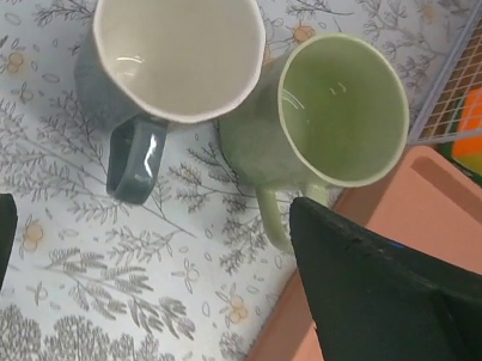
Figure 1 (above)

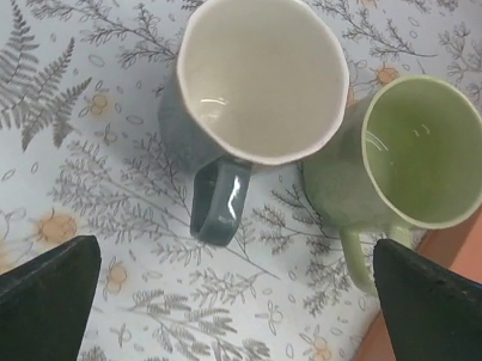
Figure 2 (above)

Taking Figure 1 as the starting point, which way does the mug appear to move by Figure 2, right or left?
right
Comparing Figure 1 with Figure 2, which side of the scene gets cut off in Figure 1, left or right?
left
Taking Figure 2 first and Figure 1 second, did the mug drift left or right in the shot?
left
